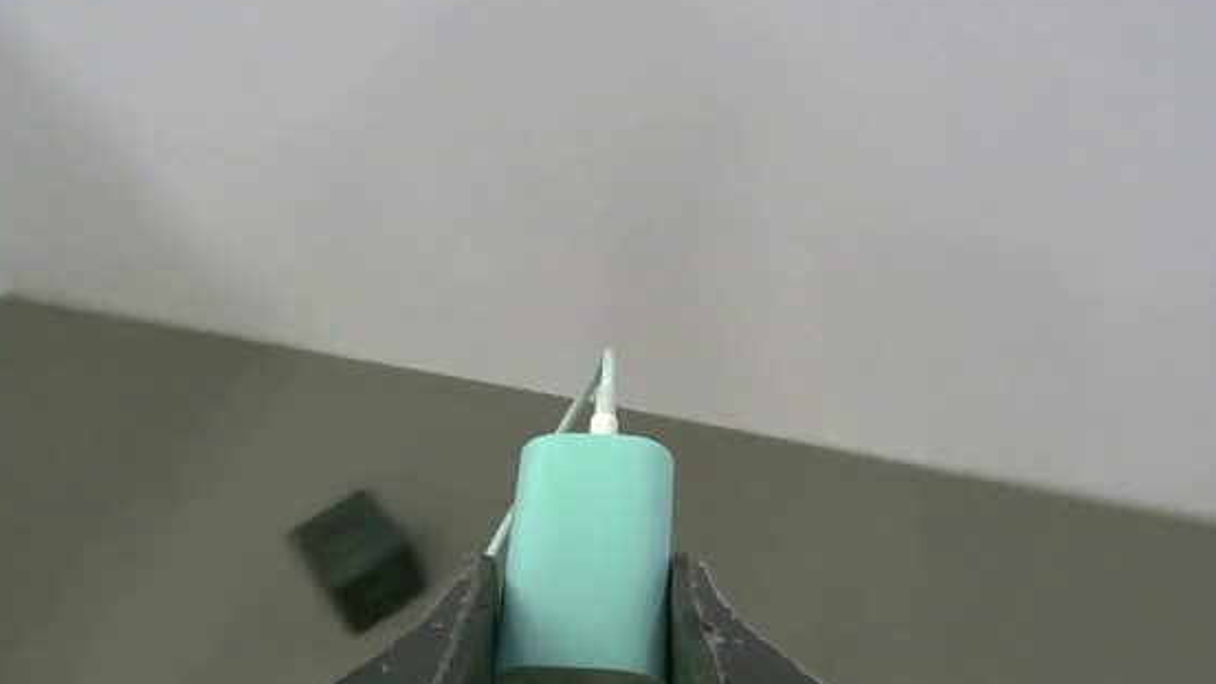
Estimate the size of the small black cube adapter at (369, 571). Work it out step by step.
Actual span ≈ 8.2 cm
Edge pixels: (327, 508), (396, 611)
Span in the image = √((396 - 327)² + (611 - 508)²) = 124 px
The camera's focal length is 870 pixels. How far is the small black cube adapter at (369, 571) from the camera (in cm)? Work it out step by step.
Distance from the camera = focal length · actual span / span in the image = 870 · 8.2 / 124 = 57.5 cm
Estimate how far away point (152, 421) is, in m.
0.69
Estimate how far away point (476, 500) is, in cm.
62.9
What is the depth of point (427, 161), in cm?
55.6
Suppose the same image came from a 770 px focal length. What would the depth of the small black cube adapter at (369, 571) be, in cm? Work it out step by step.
Distance from the camera = focal length · actual span / span in the image = 770 · 8.2 / 124 = 50.9 cm
